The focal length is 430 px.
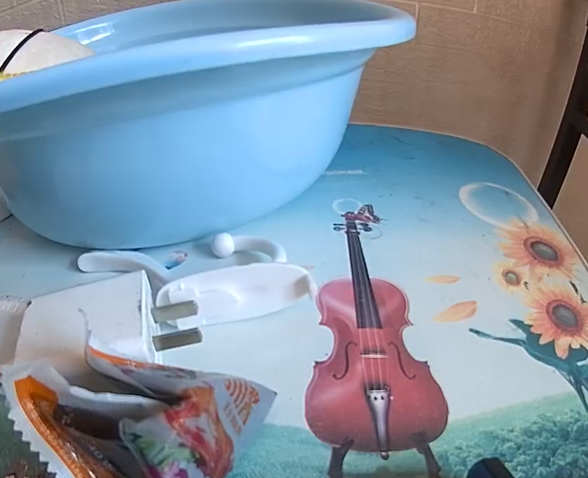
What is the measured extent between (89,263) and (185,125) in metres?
0.081

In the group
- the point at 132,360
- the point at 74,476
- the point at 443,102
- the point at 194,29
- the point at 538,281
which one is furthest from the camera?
the point at 443,102

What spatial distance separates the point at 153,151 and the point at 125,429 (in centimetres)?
9.5

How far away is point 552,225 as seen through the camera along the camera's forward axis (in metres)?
0.214

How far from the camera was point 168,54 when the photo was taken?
3.91 inches

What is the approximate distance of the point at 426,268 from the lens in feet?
0.582

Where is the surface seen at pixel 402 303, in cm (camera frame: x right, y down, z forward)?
(4.1, 2.4, 15.9)

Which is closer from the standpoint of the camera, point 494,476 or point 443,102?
point 494,476

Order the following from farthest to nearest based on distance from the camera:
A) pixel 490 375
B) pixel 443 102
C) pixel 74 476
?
1. pixel 443 102
2. pixel 490 375
3. pixel 74 476

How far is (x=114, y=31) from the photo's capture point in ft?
0.918

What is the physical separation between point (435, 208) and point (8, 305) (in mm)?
205

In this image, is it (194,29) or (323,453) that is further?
(194,29)

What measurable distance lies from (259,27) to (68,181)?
0.208 metres

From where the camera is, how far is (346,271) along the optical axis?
17.4 centimetres

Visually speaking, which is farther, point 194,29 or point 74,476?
point 194,29

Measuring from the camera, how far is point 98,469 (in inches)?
2.98

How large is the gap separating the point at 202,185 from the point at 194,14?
8.28 inches

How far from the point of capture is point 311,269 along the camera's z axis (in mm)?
175

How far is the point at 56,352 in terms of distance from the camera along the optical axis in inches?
4.21

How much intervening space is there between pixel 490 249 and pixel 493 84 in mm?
598

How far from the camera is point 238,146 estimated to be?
0.492ft

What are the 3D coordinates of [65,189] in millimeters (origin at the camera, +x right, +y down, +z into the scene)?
(-84, -22, 145)

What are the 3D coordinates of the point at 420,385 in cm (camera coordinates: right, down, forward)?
(4.2, 4.6, 12.9)
